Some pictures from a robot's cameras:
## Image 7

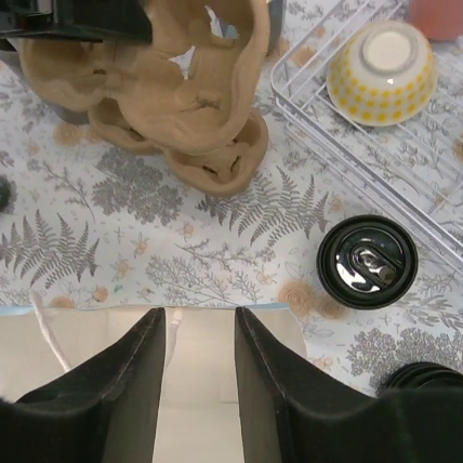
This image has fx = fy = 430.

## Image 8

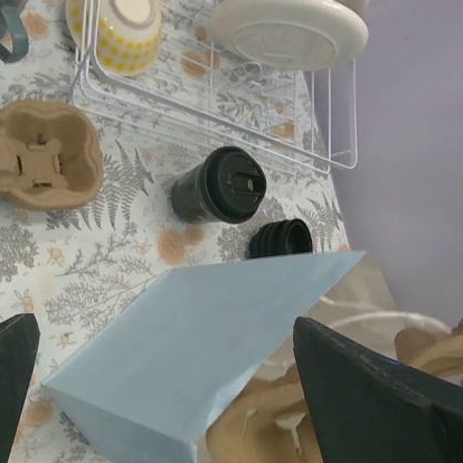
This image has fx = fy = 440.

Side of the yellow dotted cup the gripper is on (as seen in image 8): right
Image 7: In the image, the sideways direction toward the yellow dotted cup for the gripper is right.
